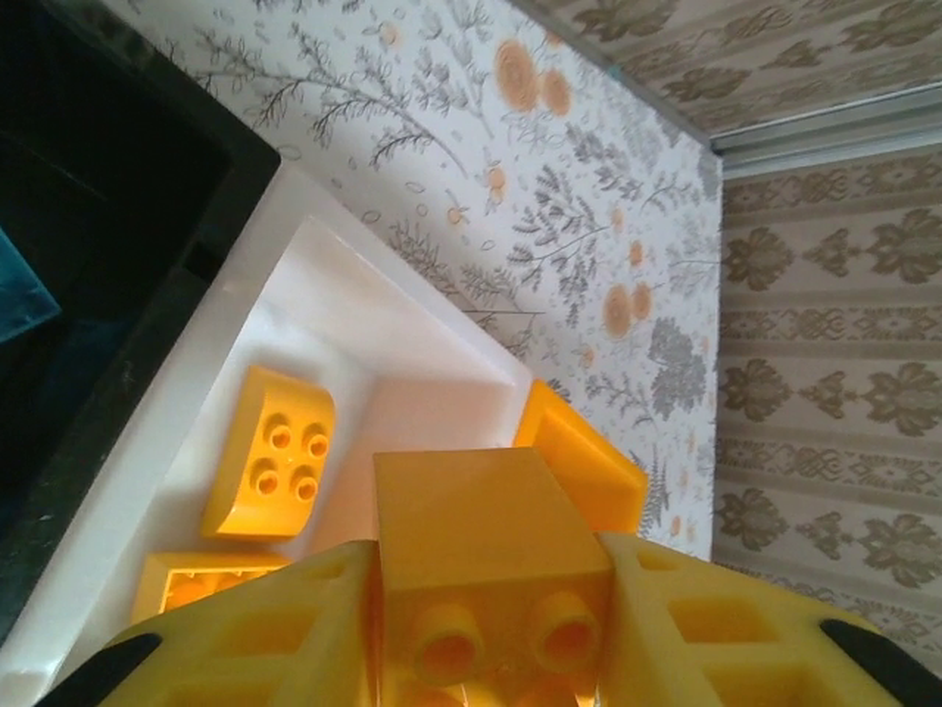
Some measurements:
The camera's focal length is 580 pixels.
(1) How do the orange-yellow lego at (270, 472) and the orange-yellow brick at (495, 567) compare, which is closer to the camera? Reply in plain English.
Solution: From the camera's viewpoint, the closer of the orange-yellow lego at (270, 472) and the orange-yellow brick at (495, 567) is the orange-yellow brick.
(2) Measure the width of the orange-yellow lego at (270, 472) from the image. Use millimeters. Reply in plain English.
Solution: The breadth of the orange-yellow lego at (270, 472) is about 36 millimeters.
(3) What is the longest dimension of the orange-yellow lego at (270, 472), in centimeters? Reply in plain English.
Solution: Based on the photo, the length of the orange-yellow lego at (270, 472) is estimated at 5.9 centimeters.
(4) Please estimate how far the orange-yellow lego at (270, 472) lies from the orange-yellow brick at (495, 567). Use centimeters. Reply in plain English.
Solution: The vector from the orange-yellow lego at (270, 472) to the orange-yellow brick at (495, 567) has a length of 14.4 centimeters.
